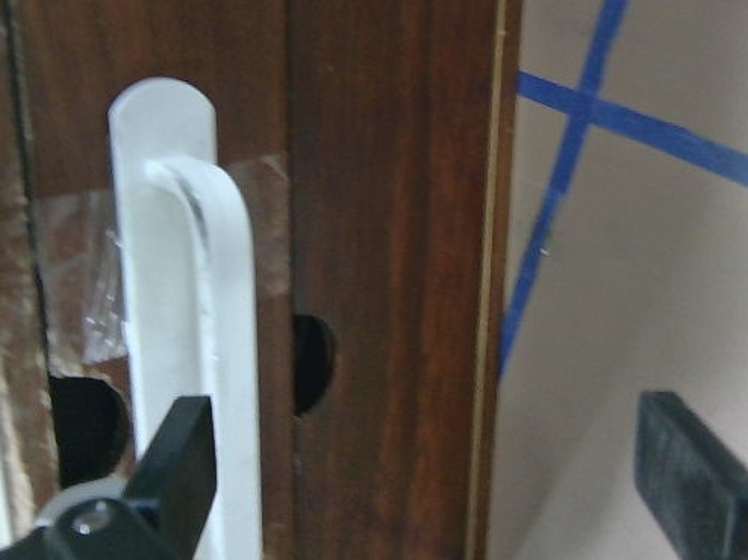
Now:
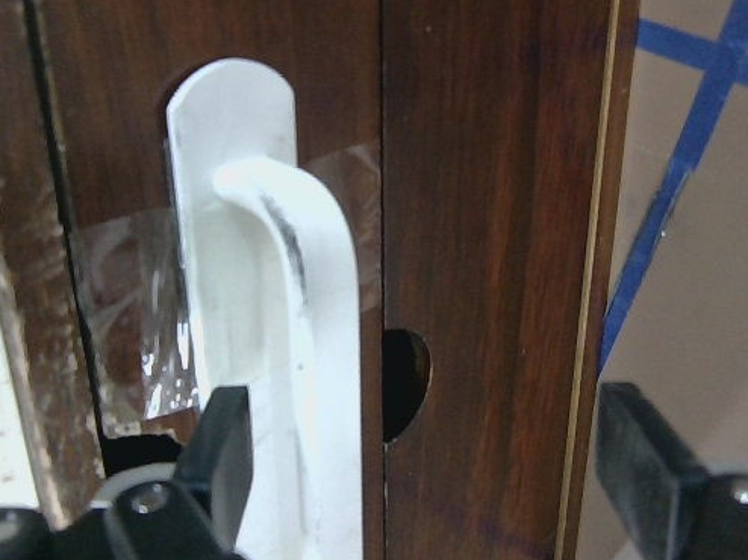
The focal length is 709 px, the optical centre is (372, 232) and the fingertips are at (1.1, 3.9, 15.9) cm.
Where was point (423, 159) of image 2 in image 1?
[327, 172]
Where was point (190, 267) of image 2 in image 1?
[124, 240]
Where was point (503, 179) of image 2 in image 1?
[400, 196]
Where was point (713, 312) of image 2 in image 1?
[587, 319]
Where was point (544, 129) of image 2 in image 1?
[436, 157]
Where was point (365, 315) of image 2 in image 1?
[275, 298]
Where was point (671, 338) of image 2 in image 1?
[555, 344]
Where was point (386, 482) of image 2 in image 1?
[298, 453]
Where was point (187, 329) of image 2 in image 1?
[120, 290]
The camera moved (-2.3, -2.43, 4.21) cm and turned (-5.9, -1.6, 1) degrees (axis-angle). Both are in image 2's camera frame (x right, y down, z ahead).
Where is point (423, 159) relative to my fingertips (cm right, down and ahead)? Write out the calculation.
Same point in image 1: (327, 172)
Lens distortion: small
Without the rotation = (327, 172) rotated by (5.9, 1.6, -1) degrees = (345, 98)
Shift in x = 345 − 423 = -78 px
Pixels from centre = 345 − 372 = -27 px
Depth = (focal length × move right − pixels from centre × move ahead) ÷ shift = (709 × (-2.3) − (-27) × 4.21) ÷ (-78) = (-1630.7 − (-113.67)) ÷ (-78) = -1517.03 ÷ (-78) = 19.4 cm
Right of the camera = (x − centre x) × depth ÷ focal length = (423 − 372) × 19.4 ÷ 709 = 1.4 cm
Down from the camera = (y − centre y) × depth ÷ focal length = (159 − 232) × 19.4 ÷ 709 = -2.0 cm
From the fingertips = (right, down, depth) − fingertips = (1.4, -2.0, 19.4) − (1.1, 3.9, 15.9) = (0.3, -5.9, 3.5) cm
Between the fingers? no
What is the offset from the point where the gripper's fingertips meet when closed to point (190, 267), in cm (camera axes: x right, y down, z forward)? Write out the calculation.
Same point in image 1: (124, 240)
Lens distortion: small
Without the rotation = (124, 240) rotated by (5.9, 1.6, -1) degrees = (145, 171)
Shift in y = 171 − 267 = -96 px
Pixels from centre = 171 − 232 = -61 px
Depth = (focal length × move down − pixels from centre × move ahead) ÷ shift = (709 × (-2.43) − (-61) × 4.21) ÷ (-96) = (-1722.87 − (-256.81)) ÷ (-96) = -1466.06 ÷ (-96) = 15.3 cm
Right of the camera = (x − centre x) × depth ÷ focal length = (190 − 372) × 15.3 ÷ 709 = -3.9 cm
Down from the camera = (y − centre y) × depth ÷ focal length = (267 − 232) × 15.3 ÷ 709 = 0.8 cm
From the fingertips = (right, down, depth) − fingertips = (-3.9, 0.8, 15.3) − (1.1, 3.9, 15.9) = (-5.0, -3.1, -0.6) cm
Between the fingers? no
